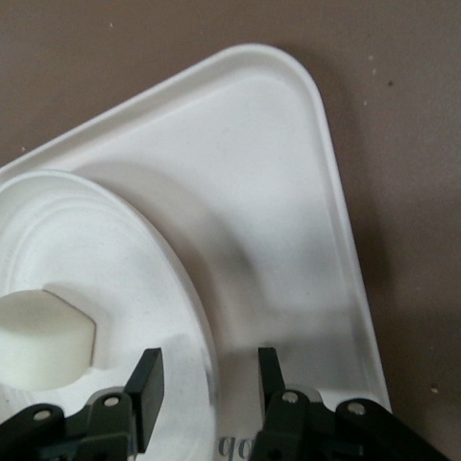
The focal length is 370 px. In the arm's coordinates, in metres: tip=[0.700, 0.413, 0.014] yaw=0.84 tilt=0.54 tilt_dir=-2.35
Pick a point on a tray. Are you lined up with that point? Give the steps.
Tray: pixel (219, 153)
Spot straight below the gripper: (209, 367)
Offset right in the picture ~ 0.000 m
Offset up in the picture ~ 0.094 m
Picture right, in the arm's axes = (cos(yaw), sin(yaw)) = (cos(0.84), sin(0.84)) = (0.667, 0.745)
Picture up, in the arm's axes = (-sin(yaw), cos(yaw)) = (-0.745, 0.667)
Move = offset right * picture right + offset up * picture up = 0.000 * (0.667, 0.745) + 0.094 * (-0.745, 0.667) = (-0.070, 0.063) m
Target = tip + move = (0.700, 0.413) + (-0.070, 0.063) = (0.630, 0.476) m
Distance to move = sqrt((-0.070)**2 + 0.063**2) = 0.094 m
Lined up (within 0.02 m)? 0.094 >= 0.02, so no
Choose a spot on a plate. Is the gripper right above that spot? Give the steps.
Plate: pixel (53, 232)
Spot straight below the gripper: (209, 367)
Offset right in the picture ~ -0.103 m
Offset up in the picture ~ 0.055 m
Picture right, in the arm's axes = (cos(yaw), sin(yaw)) = (cos(0.84), sin(0.84)) = (0.667, 0.745)
Picture up, in the arm's axes = (-sin(yaw), cos(yaw)) = (-0.745, 0.667)
Move = offset right * picture right + offset up * picture up = -0.103 * (0.667, 0.745) + 0.055 * (-0.745, 0.667) = (-0.110, -0.040) m
Target = tip + move = (0.700, 0.413) + (-0.110, -0.040) = (0.590, 0.373) m
Distance to move = sqrt((-0.110)**2 + (-0.040)**2) = 0.117 m
Lined up (within 0.02 m)? 0.117 >= 0.02, so no
